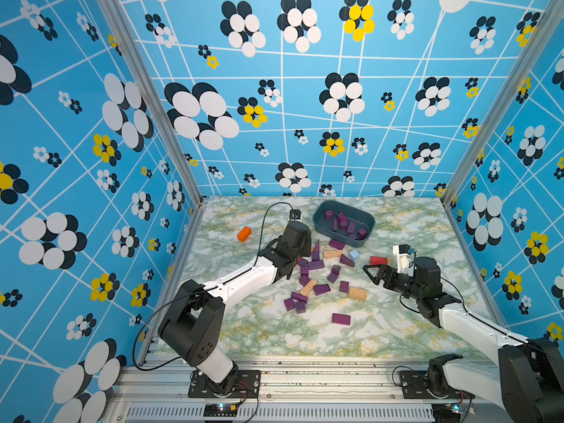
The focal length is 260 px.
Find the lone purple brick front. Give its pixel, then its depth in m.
(336, 318), 0.871 m
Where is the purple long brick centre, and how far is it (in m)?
(320, 289), 0.943 m
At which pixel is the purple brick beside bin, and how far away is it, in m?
(332, 243), 1.060 m
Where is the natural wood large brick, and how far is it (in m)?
(356, 294), 0.907 m
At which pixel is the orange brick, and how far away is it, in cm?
(243, 235), 106.9 cm
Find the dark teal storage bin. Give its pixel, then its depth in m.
(351, 226), 1.109 m
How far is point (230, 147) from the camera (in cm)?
105.9
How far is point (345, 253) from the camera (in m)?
1.041
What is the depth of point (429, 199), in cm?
123.1
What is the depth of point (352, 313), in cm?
89.3
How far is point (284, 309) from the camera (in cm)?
89.2
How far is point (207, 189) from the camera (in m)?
1.238
